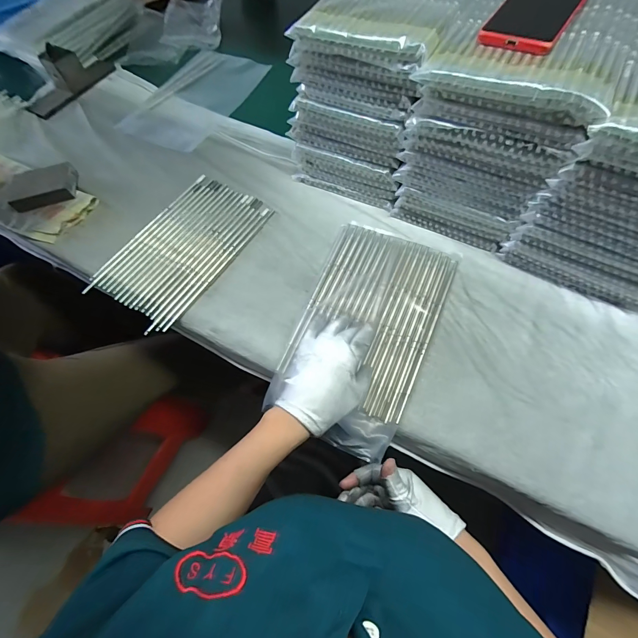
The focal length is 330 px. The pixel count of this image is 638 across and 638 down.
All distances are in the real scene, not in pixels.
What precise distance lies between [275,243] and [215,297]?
0.426 ft

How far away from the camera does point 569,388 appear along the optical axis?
1.311 feet

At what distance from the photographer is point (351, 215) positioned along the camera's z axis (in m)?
0.54

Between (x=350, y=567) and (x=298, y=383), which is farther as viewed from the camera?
(x=298, y=383)

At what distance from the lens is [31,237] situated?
1.773ft

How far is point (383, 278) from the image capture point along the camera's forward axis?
468 mm

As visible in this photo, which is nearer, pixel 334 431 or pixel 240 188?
pixel 334 431

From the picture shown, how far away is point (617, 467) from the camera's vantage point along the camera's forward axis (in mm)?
359

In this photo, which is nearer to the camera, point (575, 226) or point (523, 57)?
point (523, 57)

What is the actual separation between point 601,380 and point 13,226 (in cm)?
90.4

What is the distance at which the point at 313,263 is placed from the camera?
1.613 feet

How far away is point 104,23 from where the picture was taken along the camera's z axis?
0.77 meters

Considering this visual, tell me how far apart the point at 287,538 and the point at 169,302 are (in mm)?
358

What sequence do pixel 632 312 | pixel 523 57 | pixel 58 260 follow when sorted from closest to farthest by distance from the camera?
pixel 523 57, pixel 632 312, pixel 58 260

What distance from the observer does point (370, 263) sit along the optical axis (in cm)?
48.5

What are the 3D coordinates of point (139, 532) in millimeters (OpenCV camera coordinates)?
(-167, 199, 306)

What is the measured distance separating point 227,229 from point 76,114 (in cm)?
49.2

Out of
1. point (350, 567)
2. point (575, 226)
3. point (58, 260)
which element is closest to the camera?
point (350, 567)

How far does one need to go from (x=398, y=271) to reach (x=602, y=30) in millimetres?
326

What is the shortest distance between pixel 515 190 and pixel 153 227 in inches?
20.73

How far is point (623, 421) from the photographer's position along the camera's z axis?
382mm

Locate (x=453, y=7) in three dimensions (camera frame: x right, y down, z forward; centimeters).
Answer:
(16.3, -37.7, 39.6)

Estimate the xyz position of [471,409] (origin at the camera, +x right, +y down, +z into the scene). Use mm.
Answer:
(184, 109, 394)
